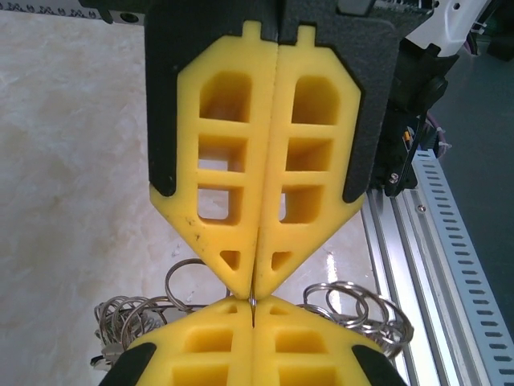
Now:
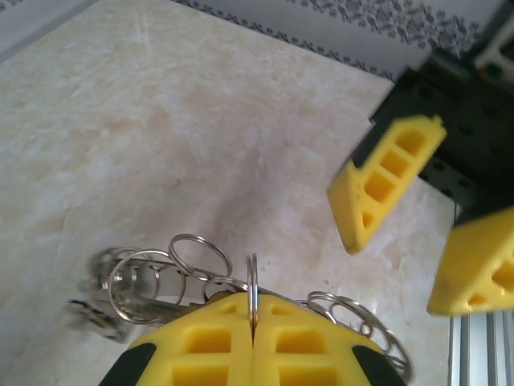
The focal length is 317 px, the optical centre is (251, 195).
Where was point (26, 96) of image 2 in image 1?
out of view
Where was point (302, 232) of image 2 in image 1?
[204, 204]
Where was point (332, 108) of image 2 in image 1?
hidden
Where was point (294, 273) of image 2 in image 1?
hidden
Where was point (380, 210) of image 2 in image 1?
moved
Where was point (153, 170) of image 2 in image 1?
[23, 196]
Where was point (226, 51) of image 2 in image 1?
[75, 49]
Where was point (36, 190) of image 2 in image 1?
out of view
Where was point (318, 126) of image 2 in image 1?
hidden
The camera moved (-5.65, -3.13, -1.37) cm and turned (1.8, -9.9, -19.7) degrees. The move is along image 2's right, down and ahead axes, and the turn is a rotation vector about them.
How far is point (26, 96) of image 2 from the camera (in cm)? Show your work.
Same point in image 1: out of view, so can't triangulate
Estimated depth ≈ 44.9 cm
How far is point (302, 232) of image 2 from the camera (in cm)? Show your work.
Same point in image 1: (204, 204)
Lens distortion: small
Corrected for the turn = (204, 204) rotated by (-1.8, 9.9, 19.7) degrees = (256, 207)
Disparity in x = 256 − 302 = -46 px
Pixels from centre = 256 − 251 = 5 px
Depth = (focal length × move right − pixels from centre × move ahead) ÷ disparity = (317 × (-5.65) − 5 × (-1.37)) ÷ (-46) = (-1791.05 − (-6.85)) ÷ (-46) = -1784.2 ÷ (-46) = 38.8 cm
